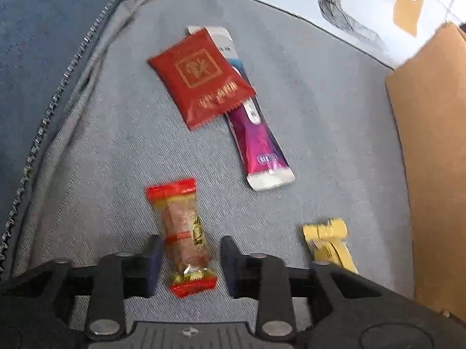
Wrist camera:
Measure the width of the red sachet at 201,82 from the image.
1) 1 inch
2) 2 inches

2

